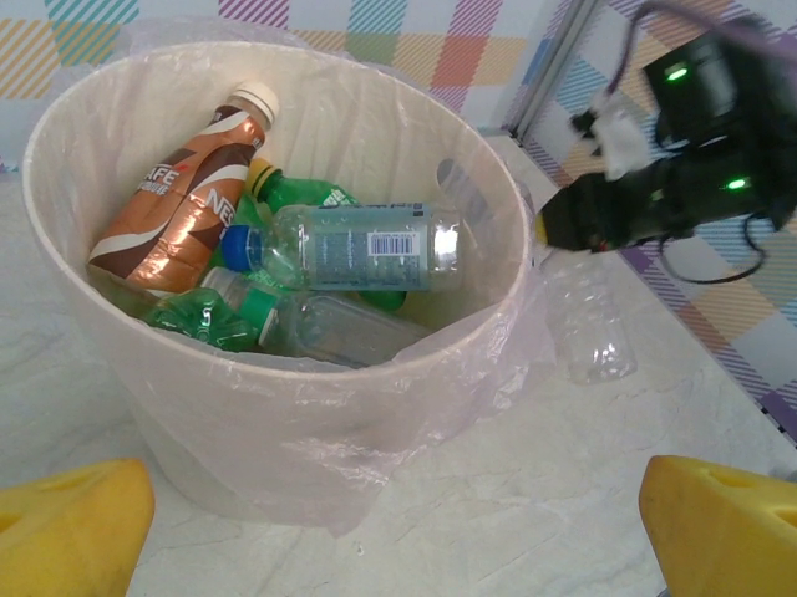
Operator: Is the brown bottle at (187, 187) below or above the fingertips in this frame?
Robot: above
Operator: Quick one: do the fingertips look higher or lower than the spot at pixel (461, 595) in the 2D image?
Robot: higher
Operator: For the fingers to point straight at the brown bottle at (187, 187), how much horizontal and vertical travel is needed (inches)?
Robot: 4.8 inches to the left; 0.2 inches up
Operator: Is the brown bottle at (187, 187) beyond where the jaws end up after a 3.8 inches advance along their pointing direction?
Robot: yes
